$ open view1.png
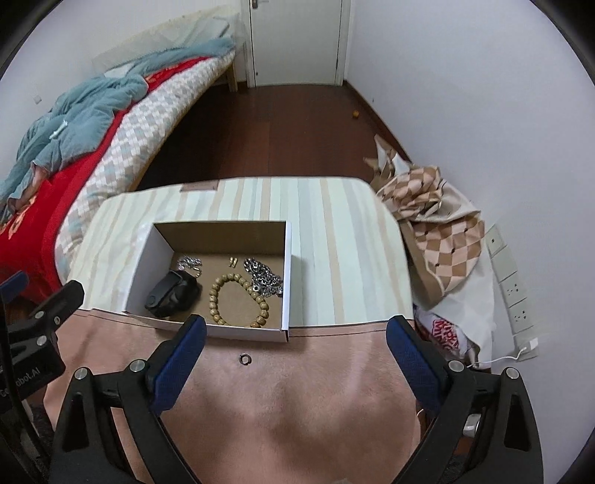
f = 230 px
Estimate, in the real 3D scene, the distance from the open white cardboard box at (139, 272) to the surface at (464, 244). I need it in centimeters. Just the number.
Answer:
76.2
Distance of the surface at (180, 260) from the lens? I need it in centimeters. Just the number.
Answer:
29.5
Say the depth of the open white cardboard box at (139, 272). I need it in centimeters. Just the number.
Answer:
22.0
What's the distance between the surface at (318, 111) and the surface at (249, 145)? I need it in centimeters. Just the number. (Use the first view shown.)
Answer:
64.2
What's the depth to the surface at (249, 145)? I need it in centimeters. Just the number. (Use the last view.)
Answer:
118.4
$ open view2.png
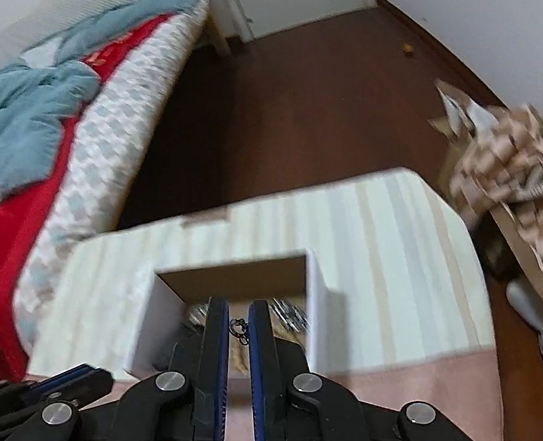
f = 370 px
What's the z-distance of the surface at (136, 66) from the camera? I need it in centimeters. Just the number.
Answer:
107.5
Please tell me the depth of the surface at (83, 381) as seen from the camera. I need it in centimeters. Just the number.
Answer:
18.5
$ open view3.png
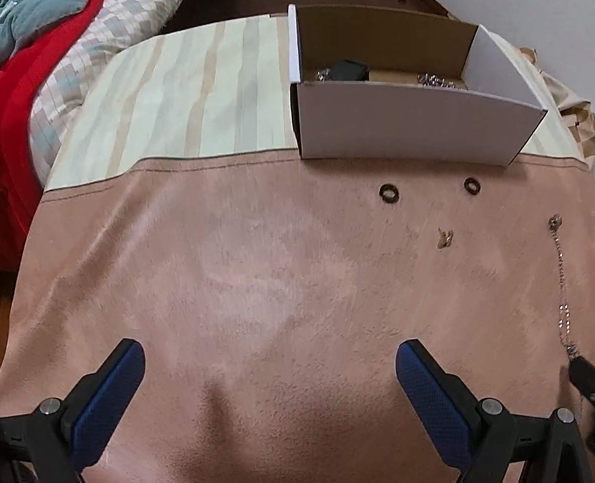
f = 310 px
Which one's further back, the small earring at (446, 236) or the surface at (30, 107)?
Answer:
surface at (30, 107)
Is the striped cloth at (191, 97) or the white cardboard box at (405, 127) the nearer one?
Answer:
white cardboard box
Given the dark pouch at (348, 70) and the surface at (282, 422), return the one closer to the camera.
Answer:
surface at (282, 422)
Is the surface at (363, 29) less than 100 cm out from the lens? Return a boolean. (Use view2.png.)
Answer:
False
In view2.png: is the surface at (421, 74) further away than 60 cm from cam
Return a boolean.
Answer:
True
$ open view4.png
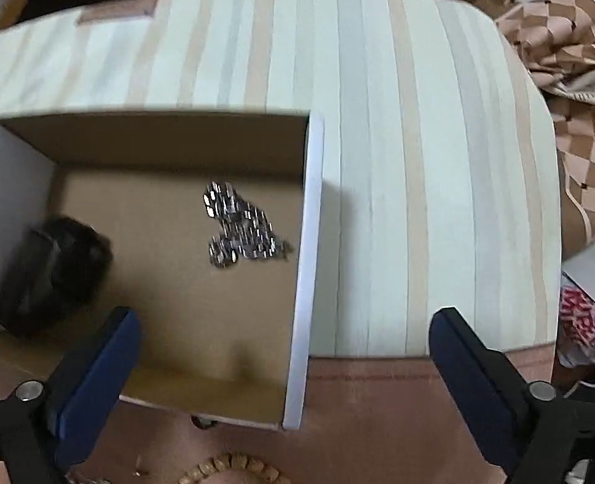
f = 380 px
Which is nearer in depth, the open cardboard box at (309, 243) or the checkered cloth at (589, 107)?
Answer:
open cardboard box
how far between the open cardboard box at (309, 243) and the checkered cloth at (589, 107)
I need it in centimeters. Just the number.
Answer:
61.9
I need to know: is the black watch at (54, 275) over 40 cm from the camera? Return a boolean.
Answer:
False
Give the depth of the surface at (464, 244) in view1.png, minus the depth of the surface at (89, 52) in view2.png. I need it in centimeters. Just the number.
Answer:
-109.3
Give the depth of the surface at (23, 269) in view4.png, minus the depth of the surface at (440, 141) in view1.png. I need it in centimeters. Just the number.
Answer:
-59.8
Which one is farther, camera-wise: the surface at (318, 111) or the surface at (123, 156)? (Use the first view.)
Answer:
surface at (318, 111)
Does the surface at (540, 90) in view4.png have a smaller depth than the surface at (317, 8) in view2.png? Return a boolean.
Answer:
True
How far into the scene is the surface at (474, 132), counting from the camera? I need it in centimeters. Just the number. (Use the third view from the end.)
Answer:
78.6
